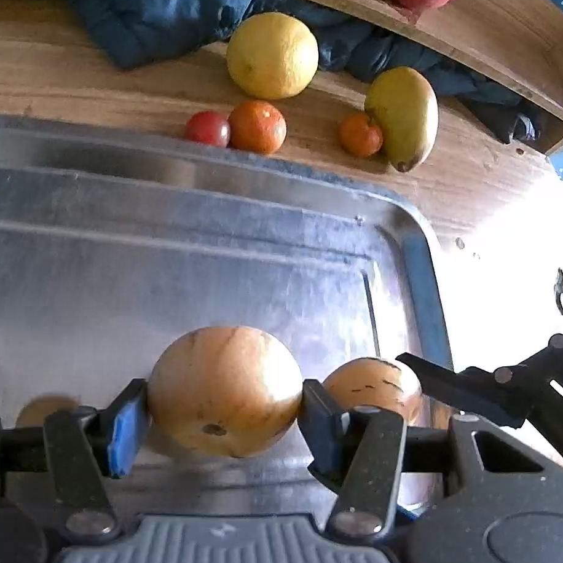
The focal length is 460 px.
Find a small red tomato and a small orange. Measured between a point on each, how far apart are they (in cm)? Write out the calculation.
Small red tomato: at (208, 126), depth ~ 22.8 cm
Small orange: at (259, 129), depth ~ 23.5 cm
Gap across the image ~ 2.7 cm
Depth gap = 23.5 - 22.8 = 0.7 cm
Distance = sqrt(gap across the image**2 + depth gap**2) = sqrt(2.7**2 + 0.7**2) = 2.8 cm
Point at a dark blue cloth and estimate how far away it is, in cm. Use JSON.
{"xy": [143, 10], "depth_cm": 23.4}
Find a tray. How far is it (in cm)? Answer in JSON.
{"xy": [23, 260], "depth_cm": 18.4}
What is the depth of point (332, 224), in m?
0.253
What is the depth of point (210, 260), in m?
0.216
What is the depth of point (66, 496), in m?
0.065
